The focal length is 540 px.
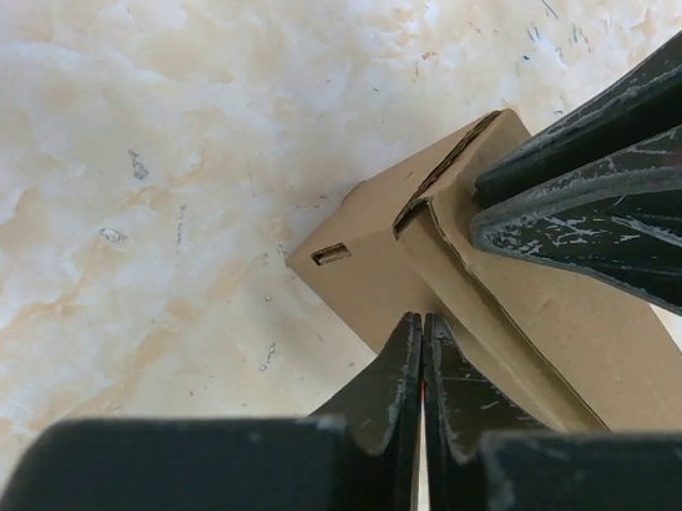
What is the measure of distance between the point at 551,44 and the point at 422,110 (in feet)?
0.325

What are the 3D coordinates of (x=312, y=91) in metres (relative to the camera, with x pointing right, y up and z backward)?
(-0.011, 0.068, -0.227)

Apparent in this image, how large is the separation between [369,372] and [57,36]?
0.165 m

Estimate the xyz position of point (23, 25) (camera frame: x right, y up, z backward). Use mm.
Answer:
(-102, 75, -191)

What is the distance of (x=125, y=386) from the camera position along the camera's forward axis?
19.1 centimetres

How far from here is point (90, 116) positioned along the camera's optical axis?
195mm

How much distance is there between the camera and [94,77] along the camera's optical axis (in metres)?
0.197

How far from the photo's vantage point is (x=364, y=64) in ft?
0.778

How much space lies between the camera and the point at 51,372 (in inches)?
7.26

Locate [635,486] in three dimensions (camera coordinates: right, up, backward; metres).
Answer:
(0.017, -0.013, -0.029)

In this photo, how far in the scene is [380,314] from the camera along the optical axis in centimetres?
18.0

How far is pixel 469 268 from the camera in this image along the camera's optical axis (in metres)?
0.128

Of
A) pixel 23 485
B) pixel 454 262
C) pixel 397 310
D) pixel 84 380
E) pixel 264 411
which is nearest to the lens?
pixel 23 485

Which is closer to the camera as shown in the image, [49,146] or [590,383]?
[590,383]

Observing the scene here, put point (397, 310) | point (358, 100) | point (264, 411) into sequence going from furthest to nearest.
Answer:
point (358, 100)
point (264, 411)
point (397, 310)

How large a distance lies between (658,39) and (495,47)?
0.141 metres

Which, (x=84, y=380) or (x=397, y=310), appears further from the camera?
(x=84, y=380)

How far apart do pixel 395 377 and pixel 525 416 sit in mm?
27

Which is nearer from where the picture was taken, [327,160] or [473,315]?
[473,315]

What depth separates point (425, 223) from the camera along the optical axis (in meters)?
0.130

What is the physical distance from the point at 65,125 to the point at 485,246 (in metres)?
0.148

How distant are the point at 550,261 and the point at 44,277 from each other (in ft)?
0.514

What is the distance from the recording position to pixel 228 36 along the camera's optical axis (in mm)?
216
